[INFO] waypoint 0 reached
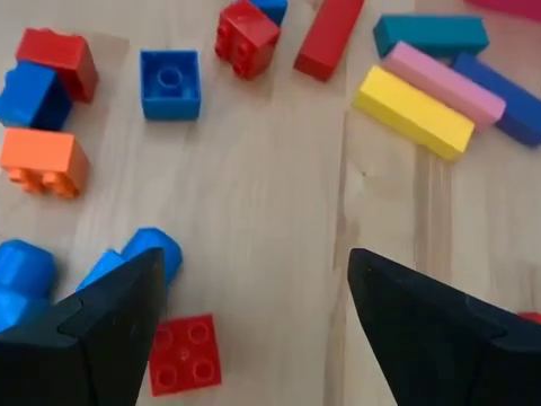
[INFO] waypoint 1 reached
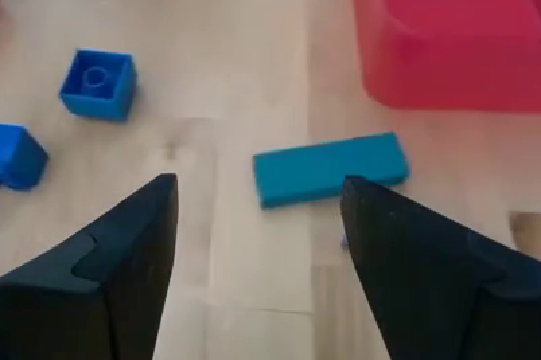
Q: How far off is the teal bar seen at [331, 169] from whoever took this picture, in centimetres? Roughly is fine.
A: Maybe 21 centimeters.
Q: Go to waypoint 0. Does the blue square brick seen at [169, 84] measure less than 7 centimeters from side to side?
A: Yep.
